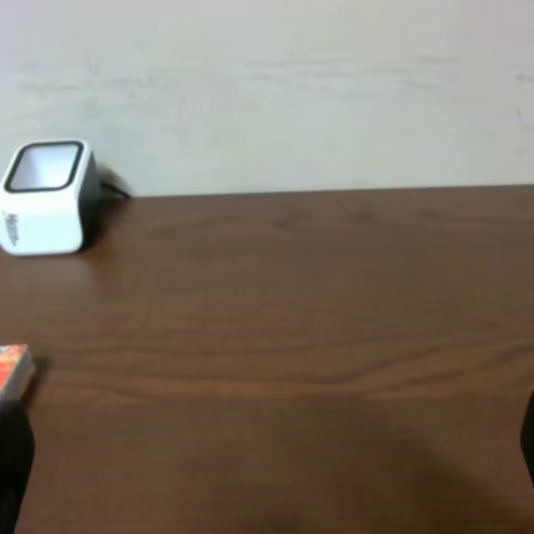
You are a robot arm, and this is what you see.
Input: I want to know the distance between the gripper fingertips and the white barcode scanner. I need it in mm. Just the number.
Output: 449
